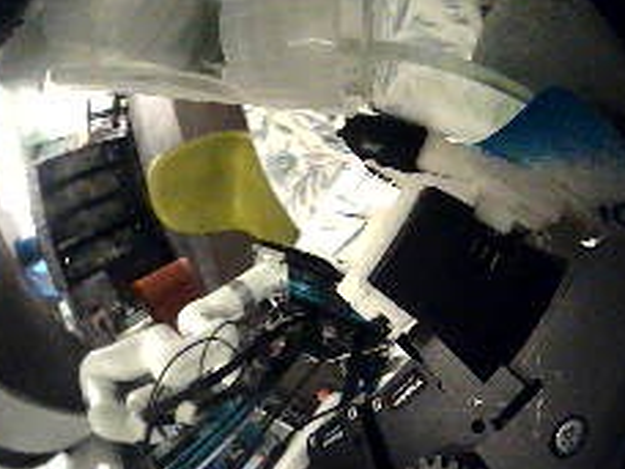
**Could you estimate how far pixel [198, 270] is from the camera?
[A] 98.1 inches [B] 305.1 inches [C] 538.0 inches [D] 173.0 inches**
A

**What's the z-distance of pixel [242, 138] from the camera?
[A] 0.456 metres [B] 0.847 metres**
B

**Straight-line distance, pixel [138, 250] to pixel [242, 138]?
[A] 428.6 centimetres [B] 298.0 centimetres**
B

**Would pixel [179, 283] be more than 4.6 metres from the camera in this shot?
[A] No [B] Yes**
A

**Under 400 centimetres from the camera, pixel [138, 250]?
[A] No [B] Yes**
B

